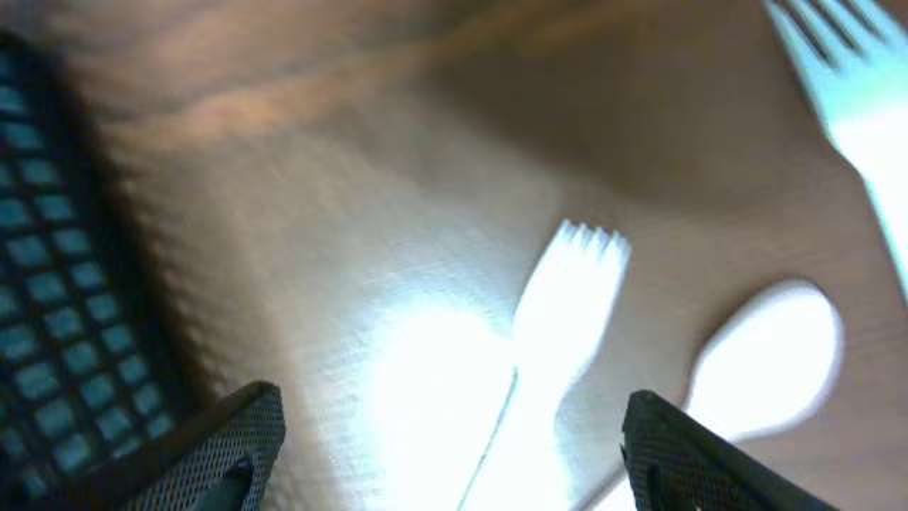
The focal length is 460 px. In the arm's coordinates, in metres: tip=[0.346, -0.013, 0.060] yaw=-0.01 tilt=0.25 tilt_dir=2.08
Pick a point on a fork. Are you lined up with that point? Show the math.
Fork: pixel (856, 80)
Where the gripper would land: (476, 308)
Error right in the image ≈ 0.104 m
Error up in the image ≈ 0.075 m
Image right, in the arm's axes = (cos(yaw), sin(yaw)) = (cos(-0.01), sin(-0.01)) = (1.000, -0.010)
Image up, in the arm's axes = (-sin(yaw), cos(yaw)) = (0.010, 1.000)
Move = error right · image right + error up · image up = 0.104 · (1.000, -0.010) + 0.075 · (0.010, 1.000) = (0.105, 0.074) m
New position = tip + move = (0.346, -0.013) + (0.105, 0.074) = (0.451, 0.061) m
Length of the move = √(0.105² + 0.074²) = 0.128 m
Lined up (within 0.02 m)? 0.128 ≥ 0.02, so no
